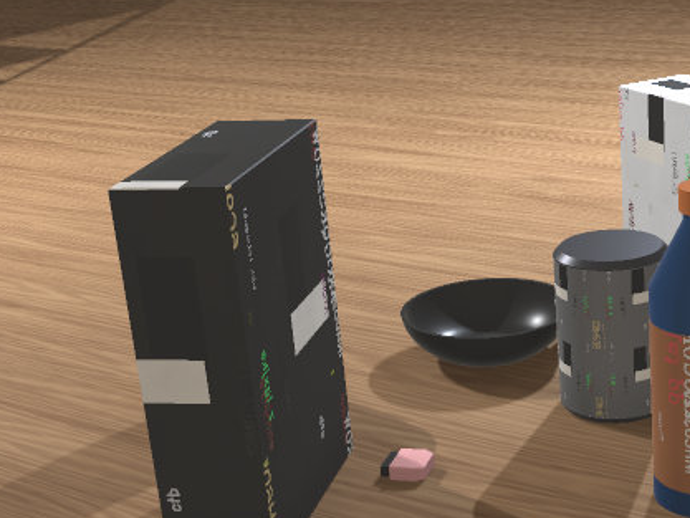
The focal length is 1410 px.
Question: Which one is deeper in the image, the box at 235,336 or the bowl at 480,318?
Answer: bowl

Question: Find the real distance, not the image one, between the point at 166,336 and the bowl at 480,318. Use cm. Number only.
Answer: 38.4

Question: depth from camera for the point at 369,28
Use cm. Number only.
Answer: 253.4

Question: camera to the point at 166,336 distance pls
Use cm. Number only.
Answer: 73.7

Question: What distance is the point at 202,290 from the camera at? Use cm. Number only.
Answer: 72.2

